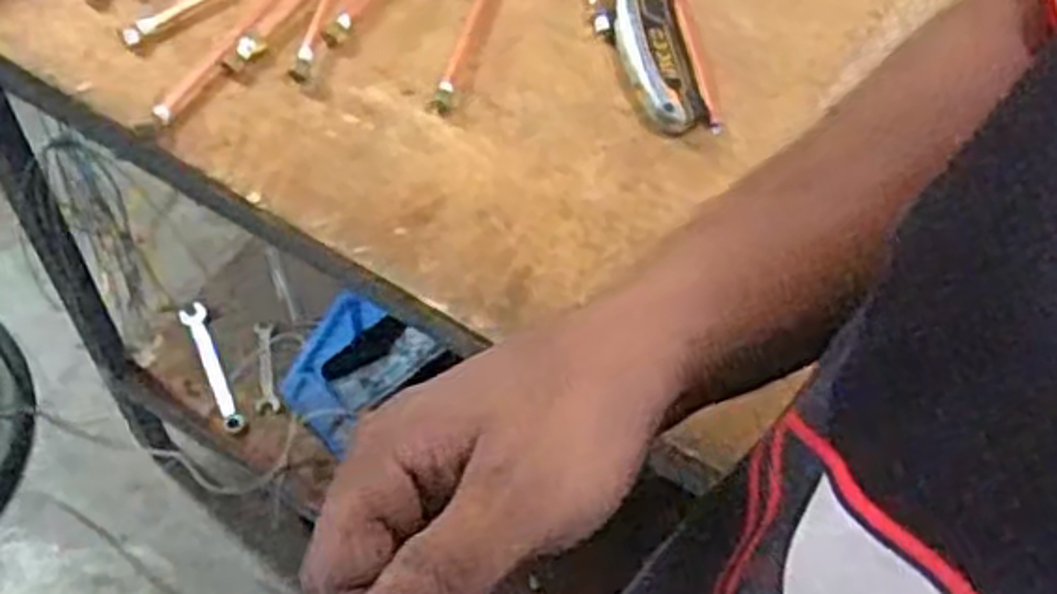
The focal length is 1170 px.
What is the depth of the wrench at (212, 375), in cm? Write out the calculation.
Edges: (189, 304), (242, 431)
Physical size across the line of sight ≈ 15.7 cm
Size in the image = √((242 − 189)² + (431 − 304)²) = 138 px
Distance = focal length × physical size / size in the image = 1170 × 15.7 / 138 = 133.1 cm
